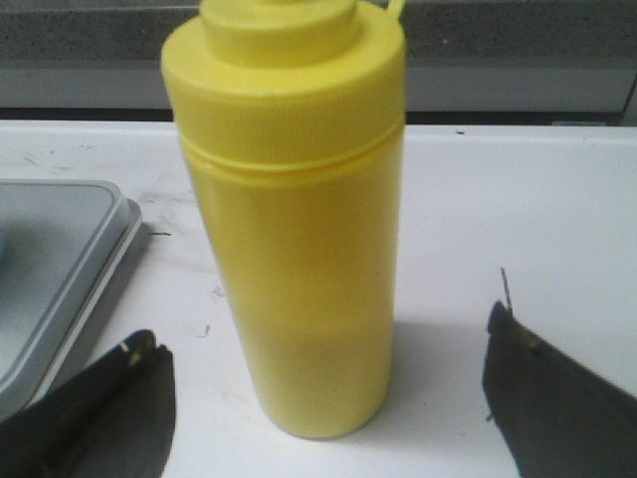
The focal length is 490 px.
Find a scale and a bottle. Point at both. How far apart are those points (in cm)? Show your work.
Scale: pixel (67, 231), depth ≈ 26.7 cm
Bottle: pixel (286, 89), depth ≈ 10.4 cm
Difference across the image ≈ 13.2 cm
Depth difference = 26.7 - 10.4 = 16.3 cm
Distance = √(difference across the image² + depth difference²) = √(13.2² + 16.3²) = 21.0 cm
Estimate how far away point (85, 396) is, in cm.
7.2
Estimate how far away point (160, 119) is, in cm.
41.9
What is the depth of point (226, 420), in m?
0.217
